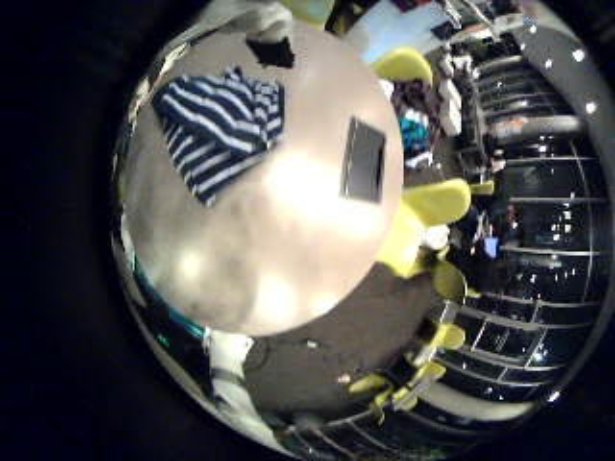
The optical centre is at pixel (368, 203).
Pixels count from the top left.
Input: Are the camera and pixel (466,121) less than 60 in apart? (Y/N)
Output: N.
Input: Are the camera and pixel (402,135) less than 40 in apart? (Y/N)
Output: Y.
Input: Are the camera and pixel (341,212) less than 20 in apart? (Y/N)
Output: Y.
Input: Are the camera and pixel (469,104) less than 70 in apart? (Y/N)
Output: N.
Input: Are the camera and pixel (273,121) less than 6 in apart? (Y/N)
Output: N.
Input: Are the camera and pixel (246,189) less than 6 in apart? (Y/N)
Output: N.
